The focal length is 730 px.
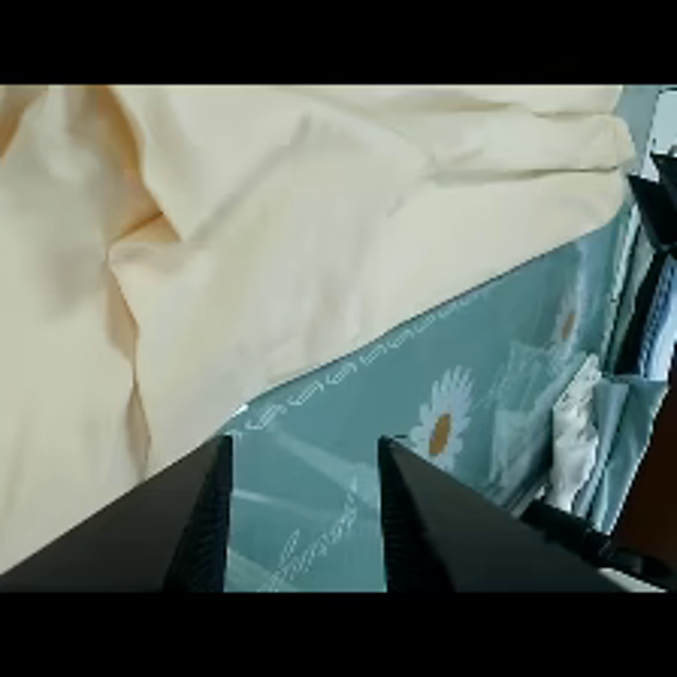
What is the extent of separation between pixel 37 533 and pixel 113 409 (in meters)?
0.06

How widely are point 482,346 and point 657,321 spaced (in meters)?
0.52

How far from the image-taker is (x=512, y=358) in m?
0.70

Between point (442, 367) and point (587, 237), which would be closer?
point (442, 367)

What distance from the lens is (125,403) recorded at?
303 millimetres

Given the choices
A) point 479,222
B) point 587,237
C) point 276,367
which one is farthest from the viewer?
point 587,237

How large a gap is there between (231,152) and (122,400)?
0.12 meters

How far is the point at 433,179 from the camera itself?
46.9 centimetres

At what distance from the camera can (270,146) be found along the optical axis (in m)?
0.33

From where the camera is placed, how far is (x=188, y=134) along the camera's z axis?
0.951ft

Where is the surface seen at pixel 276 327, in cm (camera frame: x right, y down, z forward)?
(-2.0, -1.1, 37.4)

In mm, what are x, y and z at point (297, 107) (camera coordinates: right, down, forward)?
(-8, -114, 339)

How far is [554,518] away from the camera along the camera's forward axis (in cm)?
82.0

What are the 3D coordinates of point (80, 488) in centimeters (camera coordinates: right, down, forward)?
(-9.6, 5.6, 29.5)

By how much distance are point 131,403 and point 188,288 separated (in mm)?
55

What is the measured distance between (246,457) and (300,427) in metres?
0.05

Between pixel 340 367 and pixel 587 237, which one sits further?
pixel 587 237

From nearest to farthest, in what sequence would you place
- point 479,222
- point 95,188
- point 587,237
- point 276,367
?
point 95,188
point 276,367
point 479,222
point 587,237

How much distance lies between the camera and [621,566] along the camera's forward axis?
0.74 m

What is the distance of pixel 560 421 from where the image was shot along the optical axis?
87.0 cm

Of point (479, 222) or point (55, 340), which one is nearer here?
point (55, 340)

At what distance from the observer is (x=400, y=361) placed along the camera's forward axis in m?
0.50

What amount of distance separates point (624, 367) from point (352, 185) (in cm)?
78.8
